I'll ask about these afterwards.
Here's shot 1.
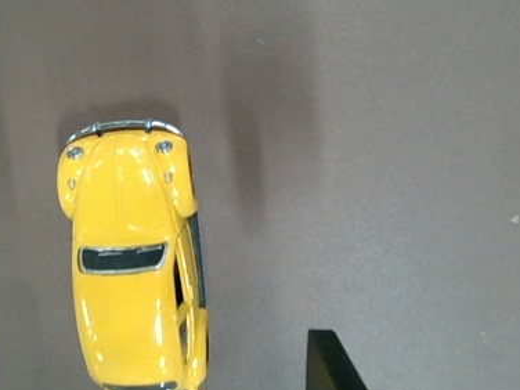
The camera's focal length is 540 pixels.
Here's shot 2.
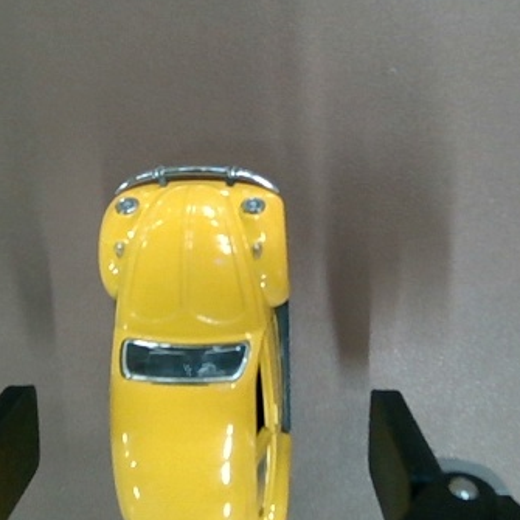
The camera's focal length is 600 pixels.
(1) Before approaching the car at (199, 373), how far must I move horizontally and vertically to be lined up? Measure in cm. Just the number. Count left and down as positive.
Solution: (+0.1, -2.0)
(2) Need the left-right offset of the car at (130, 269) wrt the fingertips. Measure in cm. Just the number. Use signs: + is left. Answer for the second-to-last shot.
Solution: +0.8
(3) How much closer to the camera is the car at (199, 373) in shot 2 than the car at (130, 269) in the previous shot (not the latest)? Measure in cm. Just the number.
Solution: 3.7
